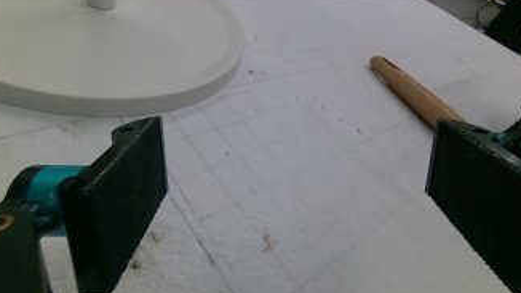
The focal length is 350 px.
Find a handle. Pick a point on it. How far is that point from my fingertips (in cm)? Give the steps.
Where the fingertips would meet: at (293, 144), depth ~ 11.4 cm
Handle: at (411, 93), depth ~ 29.2 cm
Forward = object depth - fingertip depth = 29.2 - 11.4 = 17.8 cm
Right of the fingertips ~ 11.5 cm
Down from the fingertips ~ -3.1 cm
Total distance = sqrt(forward**2 + right**2 + down**2) = sqrt(17.8**2 + 11.5**2 + (-3.1)**2) = 21.4 cm
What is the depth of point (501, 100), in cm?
38.2
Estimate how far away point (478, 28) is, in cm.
316.4
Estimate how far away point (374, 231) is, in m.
0.183
